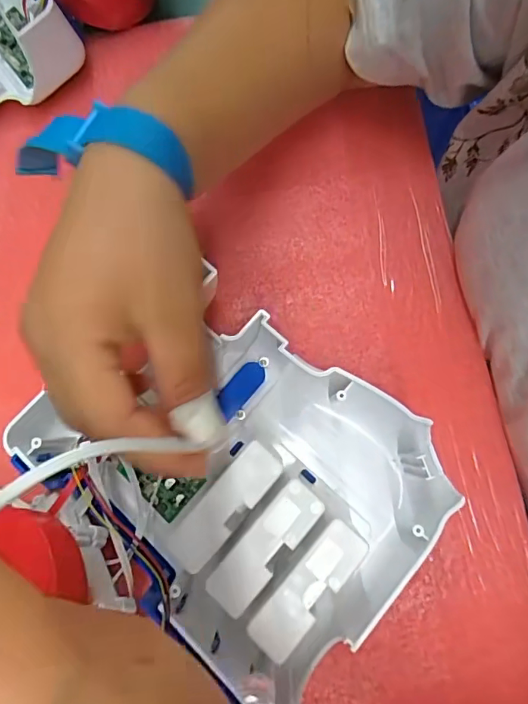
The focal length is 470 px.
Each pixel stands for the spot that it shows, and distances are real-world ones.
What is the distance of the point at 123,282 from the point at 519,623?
0.863 feet

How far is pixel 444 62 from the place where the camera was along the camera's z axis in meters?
0.228

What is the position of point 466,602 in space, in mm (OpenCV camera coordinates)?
(105, 128, 264)

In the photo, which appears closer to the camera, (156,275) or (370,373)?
(156,275)

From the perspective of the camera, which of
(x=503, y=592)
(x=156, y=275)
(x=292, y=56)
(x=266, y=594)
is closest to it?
(x=156, y=275)

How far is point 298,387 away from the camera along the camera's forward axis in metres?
0.267

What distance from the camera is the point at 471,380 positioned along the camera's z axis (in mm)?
276

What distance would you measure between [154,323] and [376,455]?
158mm

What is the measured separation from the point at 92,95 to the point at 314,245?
0.633ft

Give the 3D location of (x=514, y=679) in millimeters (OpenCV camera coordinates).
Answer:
(125, 161, 259)

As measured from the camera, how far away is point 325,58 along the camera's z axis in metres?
0.236

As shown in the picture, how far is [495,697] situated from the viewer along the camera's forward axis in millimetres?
258

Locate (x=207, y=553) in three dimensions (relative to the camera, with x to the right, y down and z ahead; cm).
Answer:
(-2.4, 8.4, 21.0)

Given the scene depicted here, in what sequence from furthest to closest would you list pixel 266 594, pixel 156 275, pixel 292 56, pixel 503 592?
pixel 503 592 > pixel 292 56 > pixel 266 594 > pixel 156 275

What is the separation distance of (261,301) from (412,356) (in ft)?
0.312

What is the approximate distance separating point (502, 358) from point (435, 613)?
13.8cm

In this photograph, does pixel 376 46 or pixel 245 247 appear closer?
pixel 376 46

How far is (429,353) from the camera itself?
0.279 meters

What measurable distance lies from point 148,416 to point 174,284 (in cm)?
4.6

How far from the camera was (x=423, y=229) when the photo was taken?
0.961 feet

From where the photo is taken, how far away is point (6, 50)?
30.8 cm

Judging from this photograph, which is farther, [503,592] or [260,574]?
[503,592]

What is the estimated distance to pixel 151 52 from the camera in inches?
12.57
